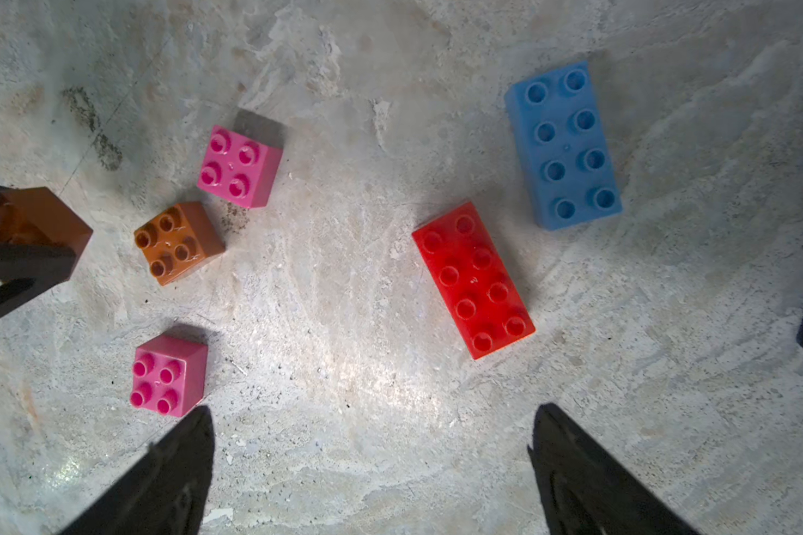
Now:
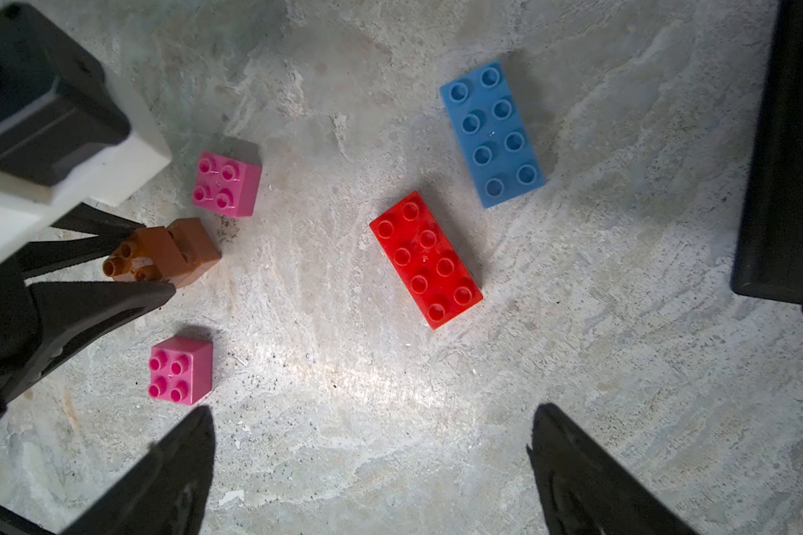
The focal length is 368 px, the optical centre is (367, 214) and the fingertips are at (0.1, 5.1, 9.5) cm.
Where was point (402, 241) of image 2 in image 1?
[451, 258]
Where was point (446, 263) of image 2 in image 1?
[500, 289]
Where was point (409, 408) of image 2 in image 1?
[431, 436]
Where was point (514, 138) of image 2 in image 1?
[595, 155]
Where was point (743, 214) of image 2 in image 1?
out of view
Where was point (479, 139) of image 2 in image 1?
[553, 151]
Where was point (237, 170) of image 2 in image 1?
[256, 154]
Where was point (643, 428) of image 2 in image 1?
[684, 478]
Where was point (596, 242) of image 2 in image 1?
[659, 277]
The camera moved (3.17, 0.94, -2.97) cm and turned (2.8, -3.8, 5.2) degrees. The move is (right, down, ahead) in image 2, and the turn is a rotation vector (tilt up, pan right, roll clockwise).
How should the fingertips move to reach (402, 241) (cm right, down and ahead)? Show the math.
Same point in image 1: (451, 258)
Lens distortion: small
With the camera's turn undone = (451, 258) rotated by (-2.8, 3.8, -5.2) degrees = (482, 268)
Shift in x = 482 − 402 = 80 px
Pixels from centre = 482 − 367 = 115 px
Depth = (focal length × move right − pixels from centre × move ahead) ÷ shift = (368 × 3.17 − 115 × (-2.97)) ÷ 80 = (1166.56 − (-341.55)) ÷ 80 = 1508.11 ÷ 80 = 18.9 cm
Right of the camera = (x − centre x) × depth ÷ focal length = (402 − 367) × 18.9 ÷ 368 = 1.8 cm
Down from the camera = (y − centre y) × depth ÷ focal length = (241 − 214) × 18.9 ÷ 368 = 1.4 cm
Offset = (right, down, depth) − fingertips = (1.8, 1.4, 18.9) − (0.1, 5.1, 9.5) = (1.7, -3.7, 9.4) cm
Is that point where the fingertips would close? no
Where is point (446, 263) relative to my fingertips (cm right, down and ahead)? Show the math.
Same point in image 1: (500, 289)
Lens distortion: small
With the camera's turn undone = (500, 289) rotated by (-2.8, 3.8, -5.2) degrees = (537, 296)
Shift in x = 537 − 446 = 91 px
Pixels from centre = 537 − 367 = 170 px
Depth = (focal length × move right − pixels from centre × move ahead) ÷ shift = (368 × 3.17 − 170 × (-2.97)) ÷ 91 = (1166.56 − (-504.9)) ÷ 91 = 1671.46 ÷ 91 = 18.4 cm
Right of the camera ≈ 3.9 cm
Down from the camera ≈ 2.3 cm
Offset = (right, down, depth) − fingertips = (3.9, 2.3, 18.4) − (0.1, 5.1, 9.5) = (3.8, -2.8, 8.9) cm
Is that point where the fingertips would close? no
